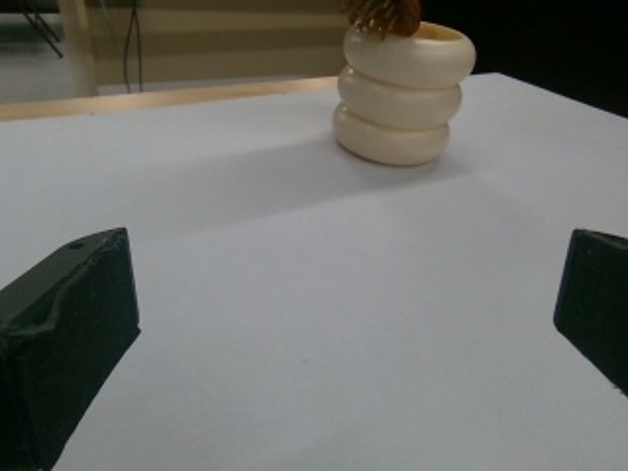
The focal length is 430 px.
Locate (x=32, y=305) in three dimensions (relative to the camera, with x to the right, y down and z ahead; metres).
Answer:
(-0.042, 0.010, 0.061)

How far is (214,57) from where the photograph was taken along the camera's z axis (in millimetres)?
1535

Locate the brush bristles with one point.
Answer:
[383,14]

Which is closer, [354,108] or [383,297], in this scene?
[383,297]

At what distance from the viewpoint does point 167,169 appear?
31.5 cm

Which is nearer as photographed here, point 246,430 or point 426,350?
point 246,430

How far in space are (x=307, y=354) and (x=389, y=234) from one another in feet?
0.38

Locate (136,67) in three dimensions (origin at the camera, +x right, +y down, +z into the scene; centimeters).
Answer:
(-60.3, -57.0, 142.0)

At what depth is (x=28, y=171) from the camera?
0.953 feet

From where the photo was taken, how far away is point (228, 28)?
1.51m

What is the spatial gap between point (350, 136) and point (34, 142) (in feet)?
0.83

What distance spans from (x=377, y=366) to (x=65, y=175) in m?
0.25

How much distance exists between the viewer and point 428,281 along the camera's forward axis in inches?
9.74

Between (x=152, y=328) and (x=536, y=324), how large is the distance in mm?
197

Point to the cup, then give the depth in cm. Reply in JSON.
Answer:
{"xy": [405, 93], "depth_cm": 32.4}

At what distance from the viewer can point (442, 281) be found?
0.818 feet

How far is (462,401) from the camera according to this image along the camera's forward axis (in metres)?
0.18

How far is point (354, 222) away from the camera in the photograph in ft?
0.94

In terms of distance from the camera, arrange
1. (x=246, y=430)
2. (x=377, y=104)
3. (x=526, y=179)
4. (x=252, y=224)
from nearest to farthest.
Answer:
1. (x=246, y=430)
2. (x=252, y=224)
3. (x=377, y=104)
4. (x=526, y=179)
